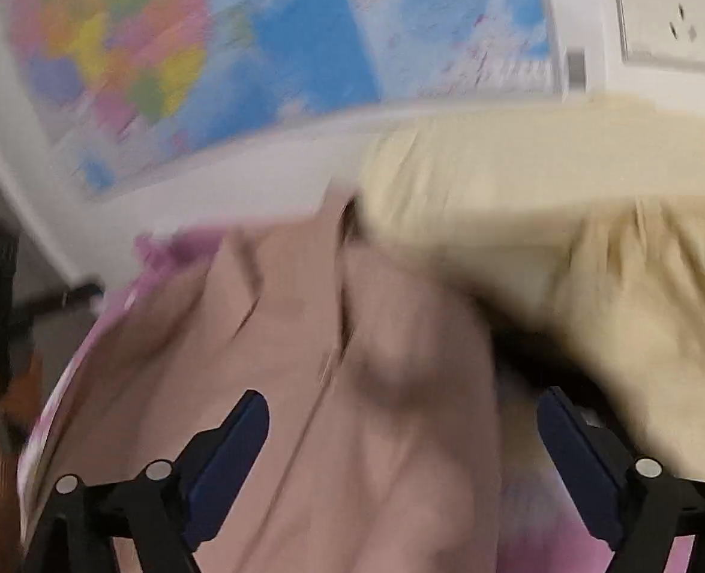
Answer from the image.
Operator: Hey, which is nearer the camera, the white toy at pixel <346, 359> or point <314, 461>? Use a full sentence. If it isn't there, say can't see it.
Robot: can't see it
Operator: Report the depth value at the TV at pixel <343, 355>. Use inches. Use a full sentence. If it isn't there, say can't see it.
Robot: can't see it
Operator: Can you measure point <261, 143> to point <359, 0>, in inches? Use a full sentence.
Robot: The distance separating point <261, 143> and point <359, 0> is roughly 7.3 inches.
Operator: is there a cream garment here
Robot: yes
